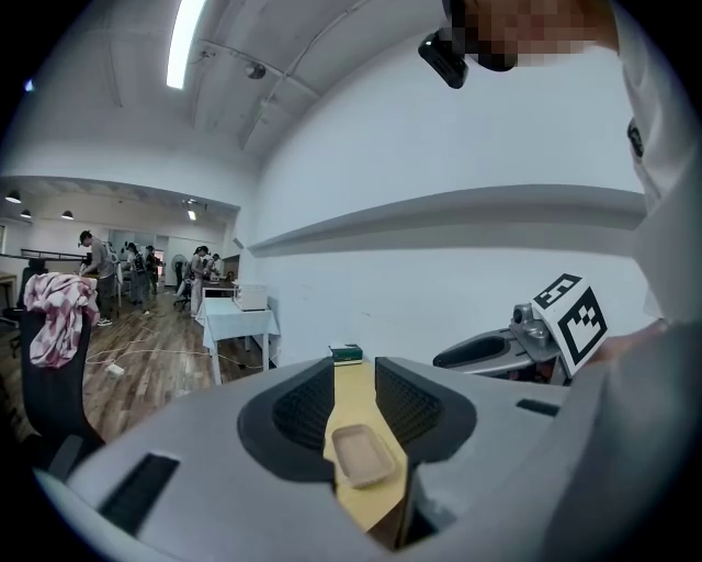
Looking at this photo, what's the depth of the point at x=335, y=184 in inches?
Around 34.0 in.
Looking at this photo, what's the depth of the point at x=376, y=150 in inches?
Around 26.5 in.
Looking at this photo, what's the depth of the point at x=330, y=273 in inches?
Around 42.2 in.
Looking at this photo, what's the depth of the point at x=257, y=171 in inches?
Around 88.0 in.
